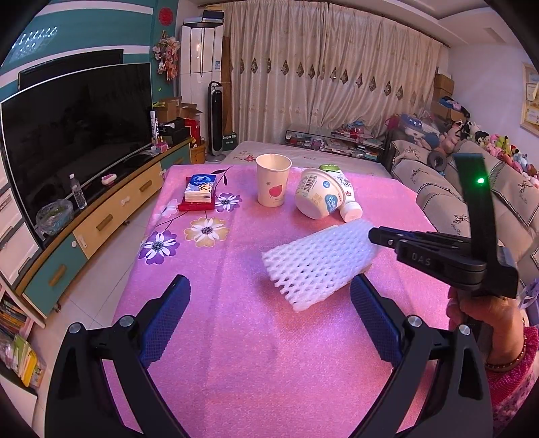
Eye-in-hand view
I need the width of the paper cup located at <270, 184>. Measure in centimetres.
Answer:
5.4
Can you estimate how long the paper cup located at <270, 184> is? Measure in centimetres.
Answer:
10.8
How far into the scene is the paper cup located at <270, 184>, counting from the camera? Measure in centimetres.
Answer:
36.4
